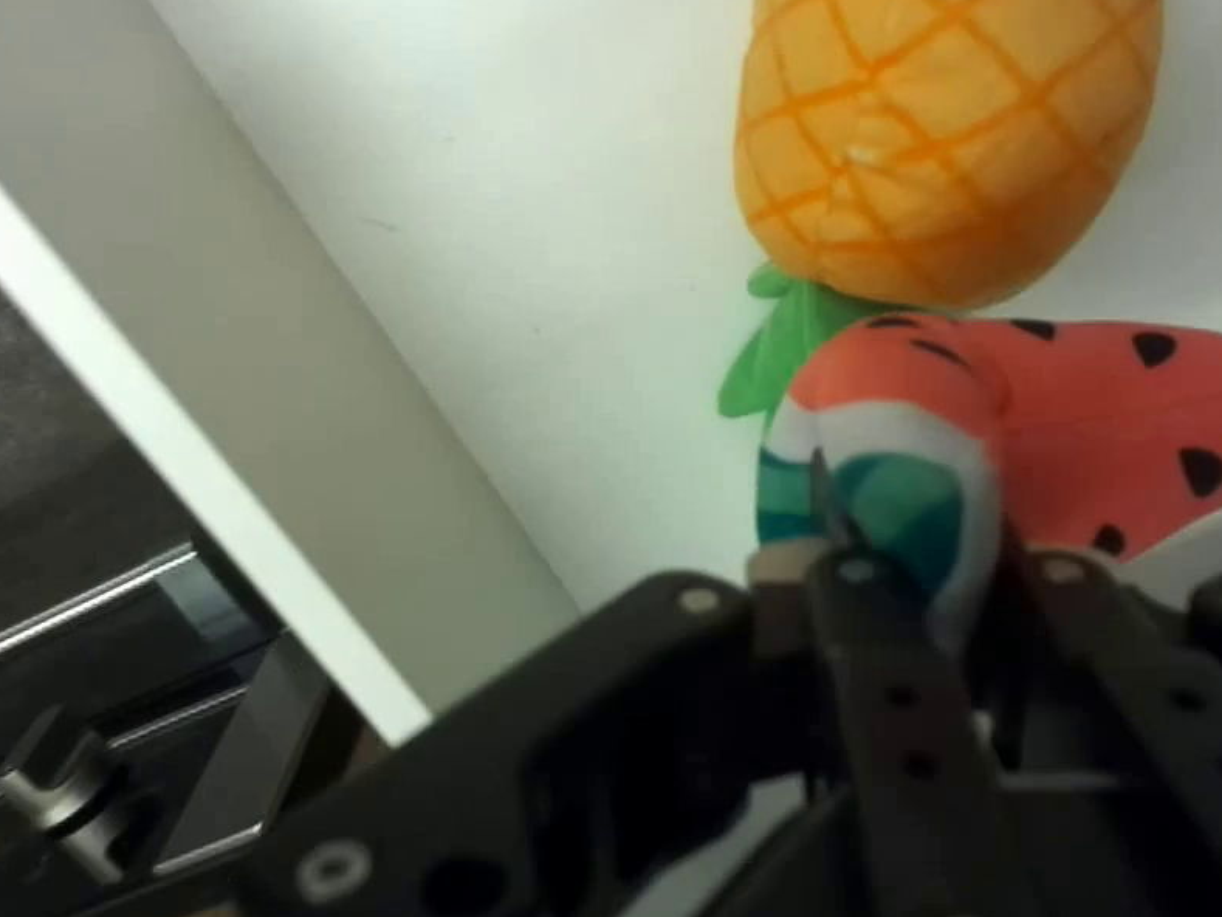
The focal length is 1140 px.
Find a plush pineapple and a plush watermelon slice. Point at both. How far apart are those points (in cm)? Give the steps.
Plush pineapple: pixel (953, 70), depth ≈ 20.7 cm
Plush watermelon slice: pixel (1154, 426), depth ≈ 16.8 cm
Gap across the image ≈ 6.6 cm
Depth gap = 20.7 - 16.8 = 3.9 cm
Total distance = sqrt(gap across the image^2 + depth gap^2) = sqrt(6.6^2 + 3.9^2) = 7.7 cm
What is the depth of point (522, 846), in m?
0.090
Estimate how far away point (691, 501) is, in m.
0.327
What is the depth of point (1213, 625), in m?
0.118
